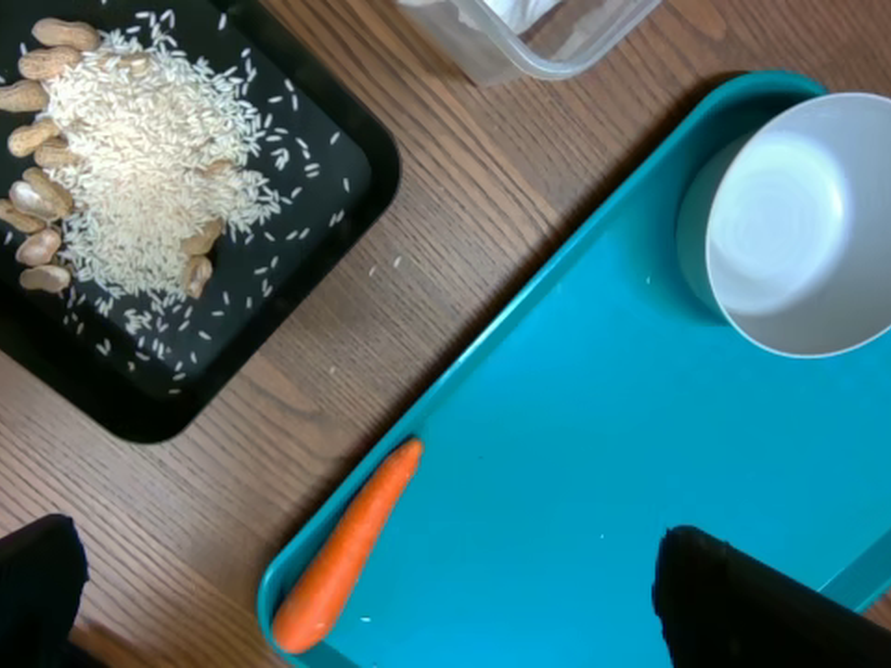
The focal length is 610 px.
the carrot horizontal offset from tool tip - 33 mm to the left
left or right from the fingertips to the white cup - right
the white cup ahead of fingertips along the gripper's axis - 241 mm
